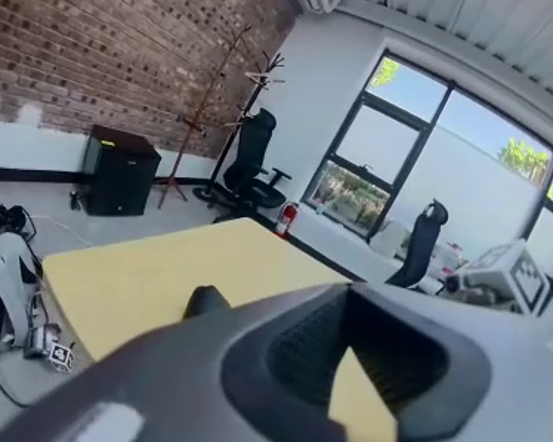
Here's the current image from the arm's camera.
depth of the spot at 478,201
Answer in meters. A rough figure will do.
approx. 1.71 m
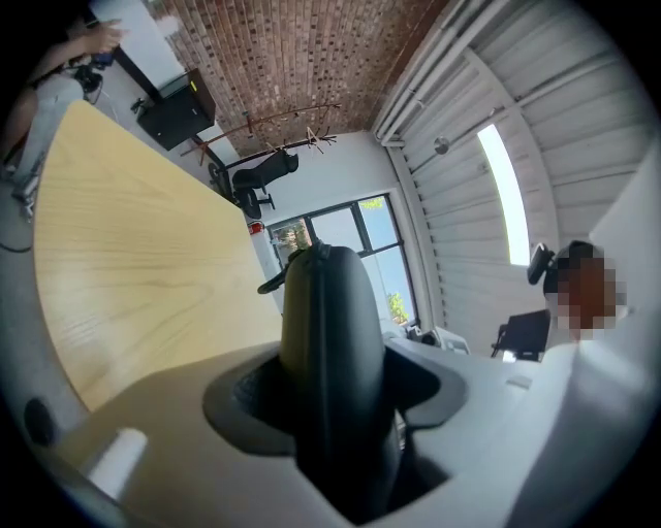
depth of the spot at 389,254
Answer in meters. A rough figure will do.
approx. 2.56 m
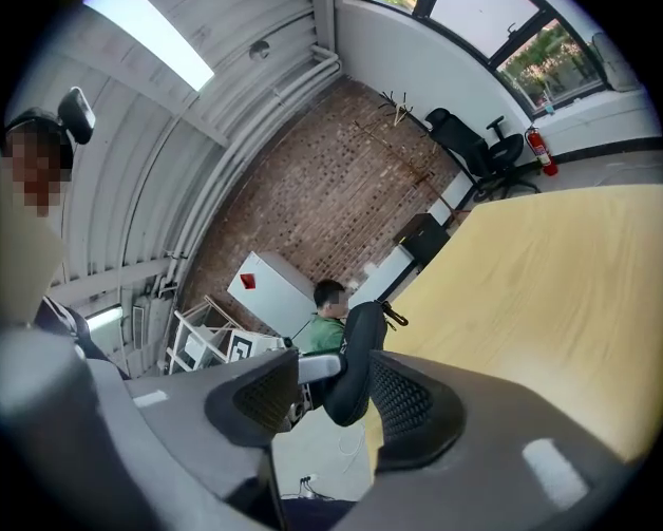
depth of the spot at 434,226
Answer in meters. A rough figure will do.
approx. 1.33 m
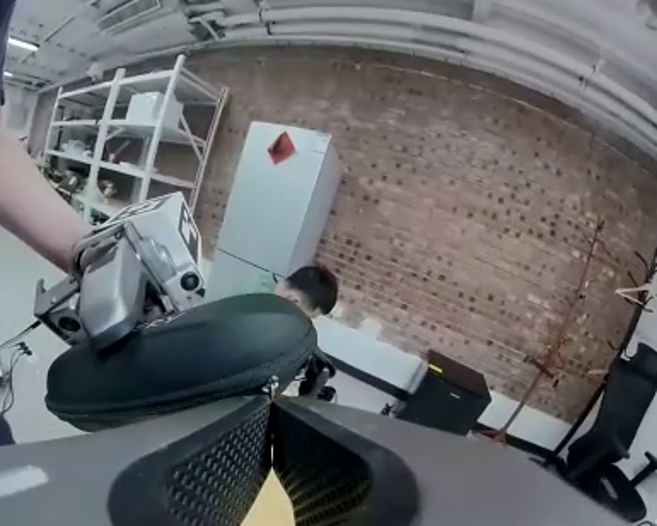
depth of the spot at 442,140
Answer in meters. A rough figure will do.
approx. 1.69 m
